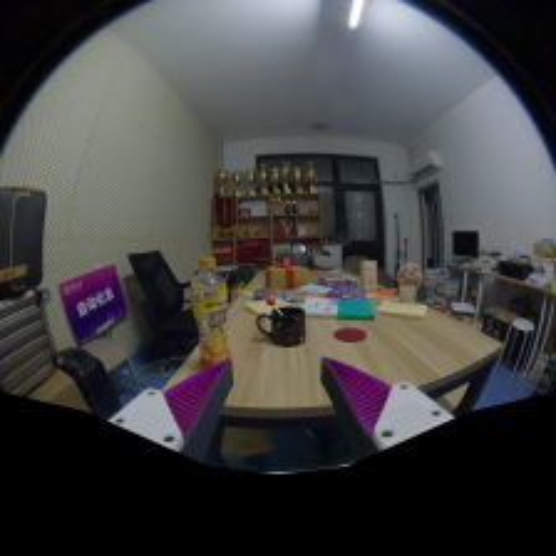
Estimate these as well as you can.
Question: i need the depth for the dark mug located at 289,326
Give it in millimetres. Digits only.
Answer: 504

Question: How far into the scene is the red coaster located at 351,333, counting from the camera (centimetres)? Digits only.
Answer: 55.1

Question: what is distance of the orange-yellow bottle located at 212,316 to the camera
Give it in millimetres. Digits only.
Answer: 359

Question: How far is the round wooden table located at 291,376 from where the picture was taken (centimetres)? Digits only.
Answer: 37.8

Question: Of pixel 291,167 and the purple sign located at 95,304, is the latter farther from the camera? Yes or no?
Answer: no

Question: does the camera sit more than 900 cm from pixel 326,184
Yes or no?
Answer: no

